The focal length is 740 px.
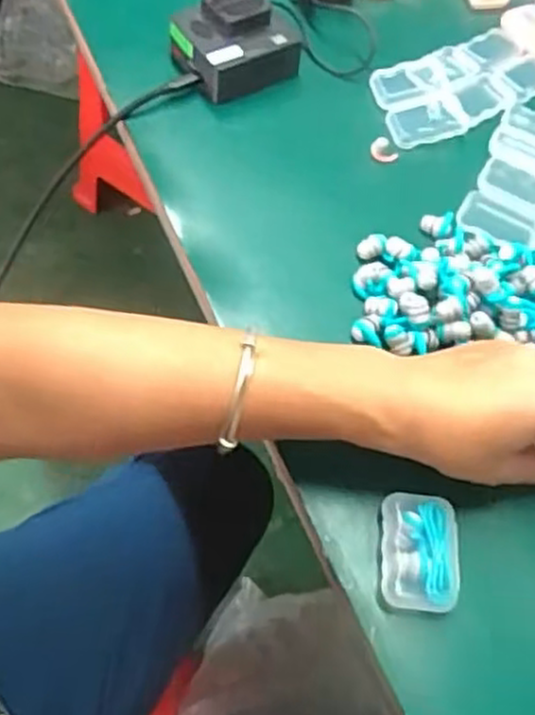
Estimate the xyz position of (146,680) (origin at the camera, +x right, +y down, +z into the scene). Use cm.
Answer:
(-8.6, 22.8, 54.0)

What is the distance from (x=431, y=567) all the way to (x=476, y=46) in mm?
428

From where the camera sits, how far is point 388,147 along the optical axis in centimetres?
51.5

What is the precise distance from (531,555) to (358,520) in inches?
3.64

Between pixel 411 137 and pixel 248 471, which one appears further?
pixel 248 471

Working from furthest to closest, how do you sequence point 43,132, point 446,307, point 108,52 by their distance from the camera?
point 43,132 > point 108,52 > point 446,307

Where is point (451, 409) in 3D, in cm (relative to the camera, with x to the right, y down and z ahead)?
(8.7, 2.4, 35.1)

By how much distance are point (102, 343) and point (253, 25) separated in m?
0.311

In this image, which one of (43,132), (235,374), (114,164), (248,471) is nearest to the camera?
(235,374)

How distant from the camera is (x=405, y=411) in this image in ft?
1.143

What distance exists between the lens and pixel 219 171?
0.504 meters

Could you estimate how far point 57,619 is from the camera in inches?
21.69

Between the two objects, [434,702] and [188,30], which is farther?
[188,30]

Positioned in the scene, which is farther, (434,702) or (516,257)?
(516,257)

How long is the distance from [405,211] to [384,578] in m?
0.244

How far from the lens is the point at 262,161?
20.21 inches

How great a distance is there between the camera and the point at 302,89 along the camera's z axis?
1.824 ft

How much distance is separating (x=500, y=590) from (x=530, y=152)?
31.3cm

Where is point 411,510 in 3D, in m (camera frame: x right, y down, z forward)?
(0.073, 0.077, 0.377)

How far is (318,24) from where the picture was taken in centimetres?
58.8

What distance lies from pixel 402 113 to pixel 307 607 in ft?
1.902

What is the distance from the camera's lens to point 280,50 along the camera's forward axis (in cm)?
53.1

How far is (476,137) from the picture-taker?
53.3 cm
